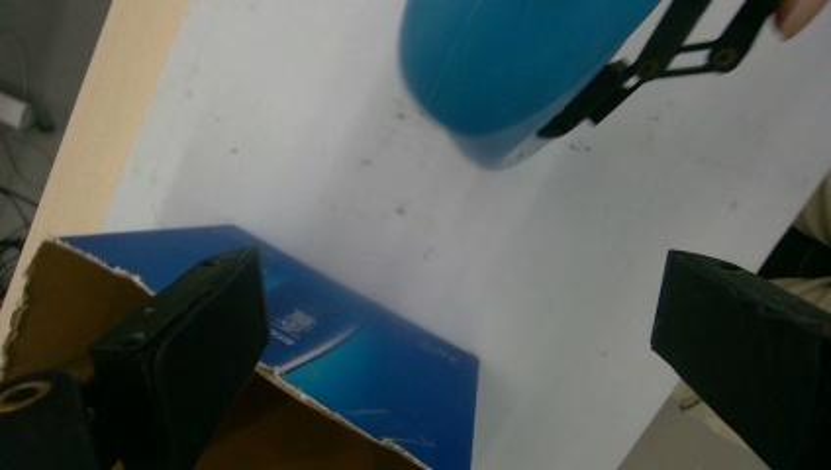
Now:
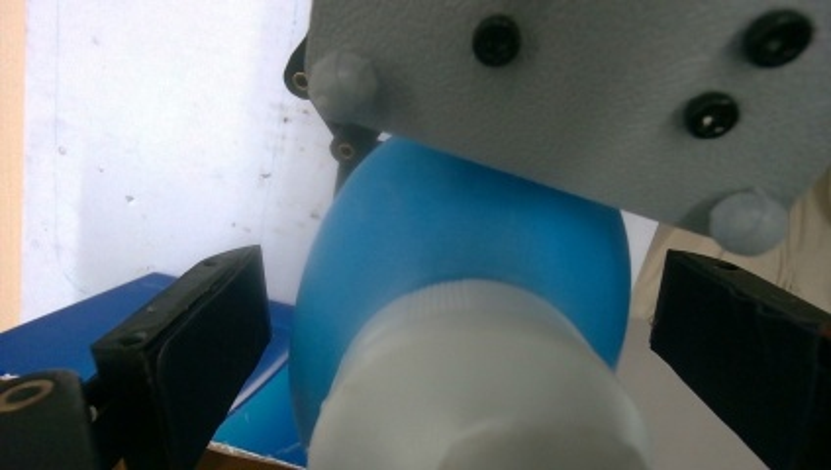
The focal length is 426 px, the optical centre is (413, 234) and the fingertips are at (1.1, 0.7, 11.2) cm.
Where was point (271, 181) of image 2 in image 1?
[370, 168]
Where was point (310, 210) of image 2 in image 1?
[398, 205]
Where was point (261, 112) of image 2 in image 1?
[380, 104]
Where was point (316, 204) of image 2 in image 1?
[405, 201]
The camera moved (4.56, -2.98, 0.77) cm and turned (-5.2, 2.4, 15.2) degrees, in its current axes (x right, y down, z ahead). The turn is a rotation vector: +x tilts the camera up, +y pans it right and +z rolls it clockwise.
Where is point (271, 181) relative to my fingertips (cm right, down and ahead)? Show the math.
Same point in image 1: (370, 168)
Lens distortion: small
Corrected for the turn = (370, 168) rotated by (5.2, -2.4, -15.2) degrees = (330, 144)
Parallax in x = 330 − 271 = 59 px
Pixels from centre = 330 − 413 = -83 px
Depth = (focal length × move right − pixels from centre × move ahead) / parallax = (426 × 4.56 − (-83) × 0.77) / 59 = (1942.56 − (-63.91)) / 59 = 2006.47 / 59 = 34.0 cm
Right of the camera = (x − centre x) × depth / focal length = (271 − 413) × 34.0 / 426 = -11.3 cm
Down from the camera = (y − centre y) × depth / focal length = (181 − 234) × 34.0 / 426 = -4.2 cm
From the fingertips = (right, down, depth) − fingertips = (-11.3, -4.2, 34.0) − (1.1, 0.7, 11.2) = (-12.4, -4.9, 22.8) cm
Would the fingertips close on that exact spot? no
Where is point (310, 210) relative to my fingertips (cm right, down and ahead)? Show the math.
Same point in image 1: (398, 205)
Lens distortion: small
Corrected for the turn = (398, 205) rotated by (5.2, -2.4, -15.2) degrees = (368, 174)
Parallax in x = 368 − 310 = 58 px
Pixels from centre = 368 − 413 = -45 px
Depth = (focal length × move right − pixels from centre × move ahead) / parallax = (426 × 4.56 − (-45) × 0.77) / 58 = (1942.56 − (-34.65)) / 58 = 1977.21 / 58 = 34.1 cm
Right of the camera = (x − centre x) × depth / focal length = (310 − 413) × 34.1 / 426 = -8.2 cm
Down from the camera = (y − centre y) × depth / focal length = (210 − 234) × 34.1 / 426 = -1.9 cm
From the fingertips = (right, down, depth) − fingertips = (-8.2, -1.9, 34.1) − (1.1, 0.7, 11.2) = (-9.3, -2.6, 22.9) cm
Would the fingertips close on that exact spot? no
